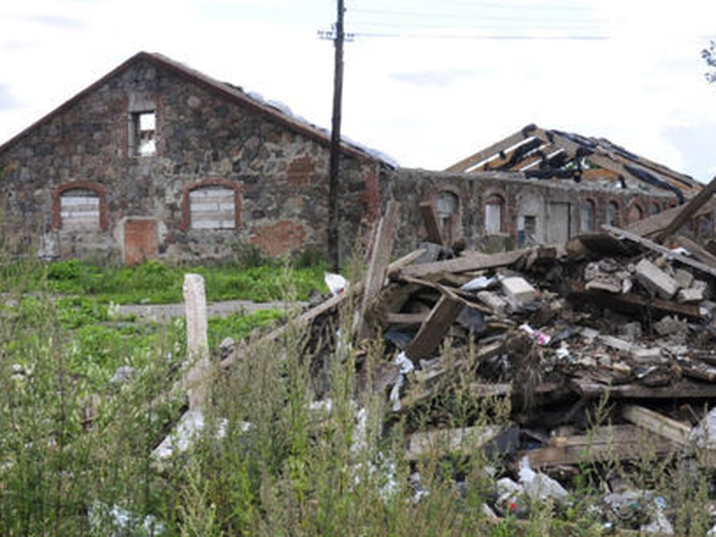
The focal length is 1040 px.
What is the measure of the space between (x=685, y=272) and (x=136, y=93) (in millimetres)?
17901

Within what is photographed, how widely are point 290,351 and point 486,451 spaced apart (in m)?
2.14

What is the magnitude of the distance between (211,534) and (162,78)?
21.1 m

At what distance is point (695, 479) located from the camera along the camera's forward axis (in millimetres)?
5417

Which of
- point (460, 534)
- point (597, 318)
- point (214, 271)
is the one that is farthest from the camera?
point (214, 271)

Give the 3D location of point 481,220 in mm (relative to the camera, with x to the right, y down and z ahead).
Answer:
(2883, -1136, 25456)

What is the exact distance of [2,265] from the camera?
14.5 feet

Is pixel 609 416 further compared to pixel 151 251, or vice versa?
pixel 151 251

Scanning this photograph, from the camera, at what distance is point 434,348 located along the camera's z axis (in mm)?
7484

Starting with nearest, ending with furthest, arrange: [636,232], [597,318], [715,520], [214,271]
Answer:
[715,520], [597,318], [636,232], [214,271]

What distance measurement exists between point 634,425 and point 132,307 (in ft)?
37.0

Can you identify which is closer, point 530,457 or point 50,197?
point 530,457

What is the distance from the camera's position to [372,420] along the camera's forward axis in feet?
13.2

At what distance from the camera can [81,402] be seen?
13.7ft

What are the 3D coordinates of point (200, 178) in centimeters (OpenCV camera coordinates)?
(-361, -208, 2375)

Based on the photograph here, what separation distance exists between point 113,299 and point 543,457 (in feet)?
42.0

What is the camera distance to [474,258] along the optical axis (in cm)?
890

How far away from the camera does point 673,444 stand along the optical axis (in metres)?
6.48

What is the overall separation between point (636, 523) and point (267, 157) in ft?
61.5

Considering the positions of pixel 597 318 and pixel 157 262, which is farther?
pixel 157 262

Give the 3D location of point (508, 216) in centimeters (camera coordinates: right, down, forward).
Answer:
(366, -127, 2670)

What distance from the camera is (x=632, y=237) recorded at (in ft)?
28.8

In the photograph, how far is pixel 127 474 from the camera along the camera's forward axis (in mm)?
4152
